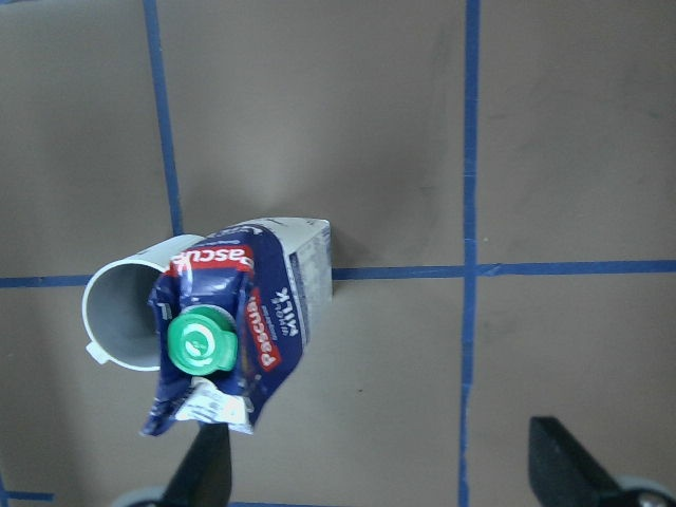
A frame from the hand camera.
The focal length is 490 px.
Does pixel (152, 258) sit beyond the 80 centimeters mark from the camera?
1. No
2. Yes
1.
